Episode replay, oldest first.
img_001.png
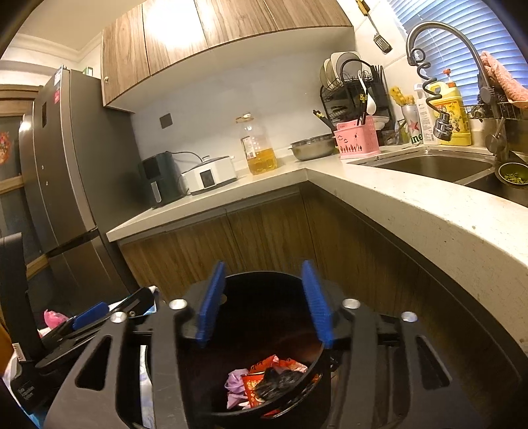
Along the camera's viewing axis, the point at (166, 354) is 0.05 meters out.
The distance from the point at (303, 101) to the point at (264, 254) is 0.99 meters.
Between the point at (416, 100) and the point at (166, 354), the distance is 1.01 meters.
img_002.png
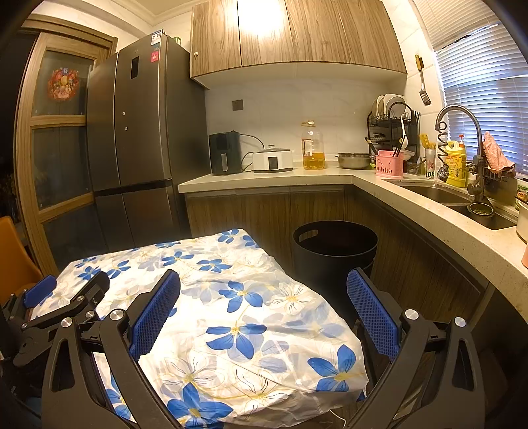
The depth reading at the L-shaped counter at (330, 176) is 1.01 meters.
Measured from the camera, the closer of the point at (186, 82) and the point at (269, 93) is the point at (186, 82).
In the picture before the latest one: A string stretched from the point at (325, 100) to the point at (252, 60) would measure 0.55 meters.
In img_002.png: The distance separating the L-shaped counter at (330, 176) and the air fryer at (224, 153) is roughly 0.73 meters.
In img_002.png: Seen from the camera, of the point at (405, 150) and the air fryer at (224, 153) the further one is the air fryer at (224, 153).
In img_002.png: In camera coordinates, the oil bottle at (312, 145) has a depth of 1.29 meters.
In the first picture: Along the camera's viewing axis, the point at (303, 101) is 1.16 meters out.
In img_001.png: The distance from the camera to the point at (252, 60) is 1.03 meters.
